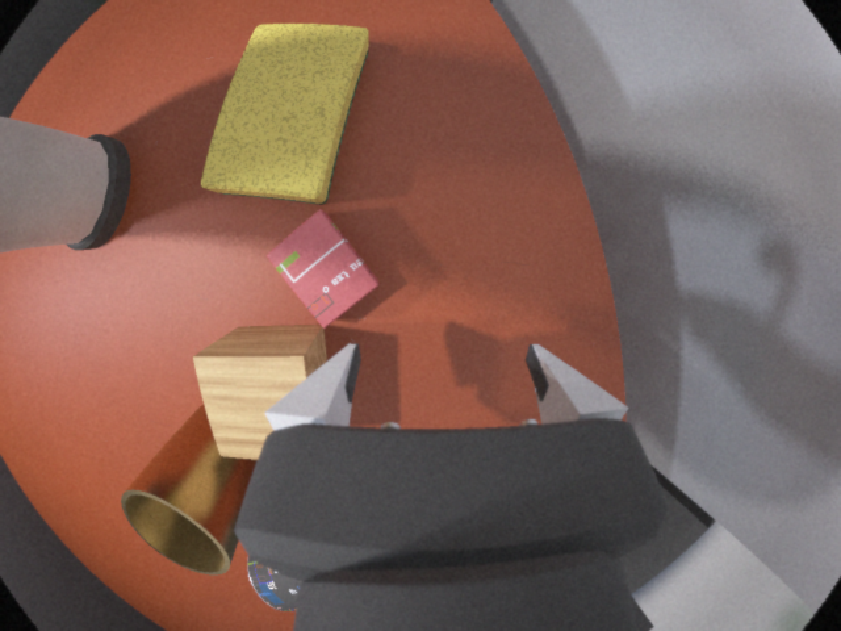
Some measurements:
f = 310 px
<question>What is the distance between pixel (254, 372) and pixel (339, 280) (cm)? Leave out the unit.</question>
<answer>6</answer>
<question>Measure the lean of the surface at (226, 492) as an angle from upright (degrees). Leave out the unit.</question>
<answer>0</answer>
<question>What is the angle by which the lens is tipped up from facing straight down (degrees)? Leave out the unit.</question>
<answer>15</answer>
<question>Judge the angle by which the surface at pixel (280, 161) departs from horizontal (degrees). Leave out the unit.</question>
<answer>0</answer>
